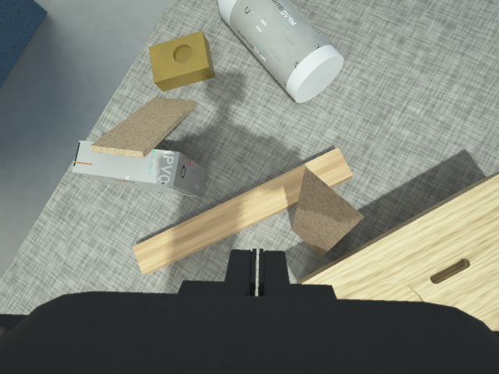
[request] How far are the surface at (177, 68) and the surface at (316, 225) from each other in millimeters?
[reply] 251
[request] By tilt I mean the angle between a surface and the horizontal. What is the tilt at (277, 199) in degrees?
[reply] 0
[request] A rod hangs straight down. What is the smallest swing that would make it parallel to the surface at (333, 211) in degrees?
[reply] 10
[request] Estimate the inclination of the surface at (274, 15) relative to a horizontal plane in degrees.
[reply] 3
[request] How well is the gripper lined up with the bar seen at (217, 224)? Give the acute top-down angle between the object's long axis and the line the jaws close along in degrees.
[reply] 26
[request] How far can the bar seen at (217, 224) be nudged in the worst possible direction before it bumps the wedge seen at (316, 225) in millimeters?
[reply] 9
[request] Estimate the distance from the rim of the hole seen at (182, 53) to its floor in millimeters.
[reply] 7
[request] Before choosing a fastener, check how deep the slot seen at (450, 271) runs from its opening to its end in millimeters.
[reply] 12
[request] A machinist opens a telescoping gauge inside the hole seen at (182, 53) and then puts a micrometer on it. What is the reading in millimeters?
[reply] 24
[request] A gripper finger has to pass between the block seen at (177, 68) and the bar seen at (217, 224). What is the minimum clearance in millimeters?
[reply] 148
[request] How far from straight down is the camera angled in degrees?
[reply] 15
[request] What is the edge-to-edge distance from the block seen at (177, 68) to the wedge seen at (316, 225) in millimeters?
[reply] 193
